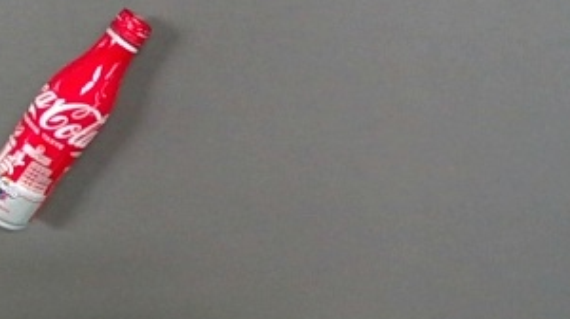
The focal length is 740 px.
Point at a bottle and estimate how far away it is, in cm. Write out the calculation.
Position in the image: (63, 116)
Opposite edges: (35, 96), (91, 139)
Apparent span = √((91 - 35)² + (139 - 96)²) = 71 px
Physical span ≈ 5.1 cm
Distance = focal length × physical span / apparent span = 740 × 5.1 / 71 = 53.2 cm
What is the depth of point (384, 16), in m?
0.571
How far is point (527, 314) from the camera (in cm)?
60.2
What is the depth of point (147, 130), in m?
0.582
